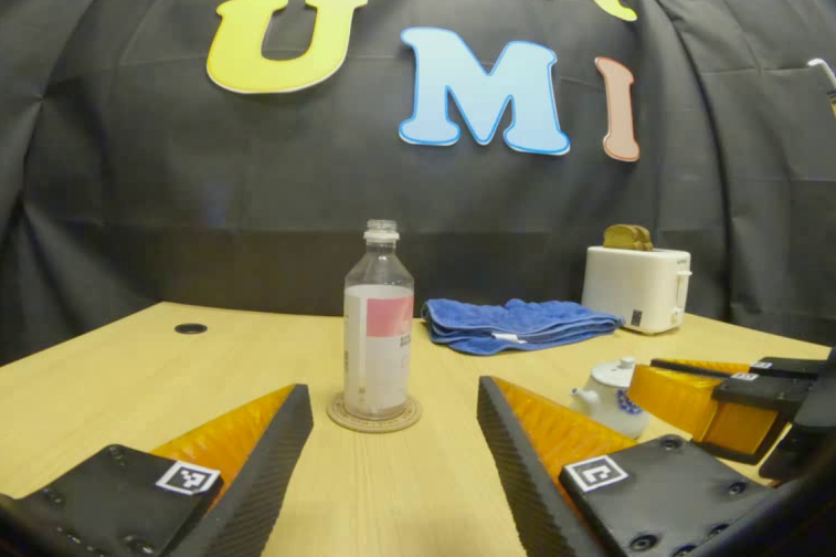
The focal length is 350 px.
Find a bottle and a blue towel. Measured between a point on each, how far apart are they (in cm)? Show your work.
Bottle: pixel (377, 280), depth ≈ 30.2 cm
Blue towel: pixel (479, 329), depth ≈ 54.3 cm
Difference in the image plane ≈ 21.0 cm
Depth difference = 54.3 − 30.2 = 24.1 cm
Total distance = √(difference in the image plane² + depth difference²) = √(21.0² + 24.1²) = 32.0 cm
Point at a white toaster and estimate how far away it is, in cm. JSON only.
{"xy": [636, 280], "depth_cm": 56.9}
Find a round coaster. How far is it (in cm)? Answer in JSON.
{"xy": [371, 427], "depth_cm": 29.3}
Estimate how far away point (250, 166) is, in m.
0.68
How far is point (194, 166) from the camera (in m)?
0.67
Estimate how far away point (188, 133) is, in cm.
67.0
